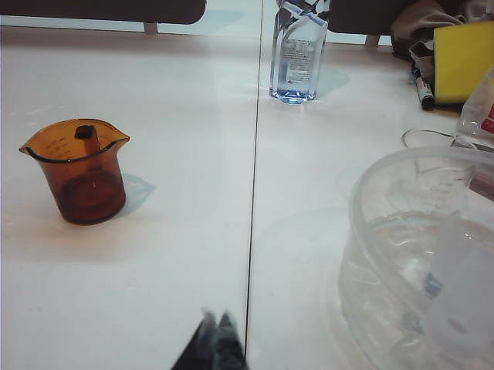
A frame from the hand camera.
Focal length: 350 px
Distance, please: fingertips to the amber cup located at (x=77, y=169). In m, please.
The gap between the jaw tips and the amber cup located at (x=77, y=169) is about 0.185 metres.
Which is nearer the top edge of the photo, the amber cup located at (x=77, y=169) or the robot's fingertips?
The amber cup located at (x=77, y=169) is closer to the top edge than the robot's fingertips.
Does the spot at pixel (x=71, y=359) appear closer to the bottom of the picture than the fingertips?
Yes.
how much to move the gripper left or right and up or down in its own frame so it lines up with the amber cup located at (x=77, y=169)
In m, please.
The alignment correction needed for the amber cup located at (x=77, y=169) in the end effector's frame is 0.111 metres to the left and 0.035 metres down.
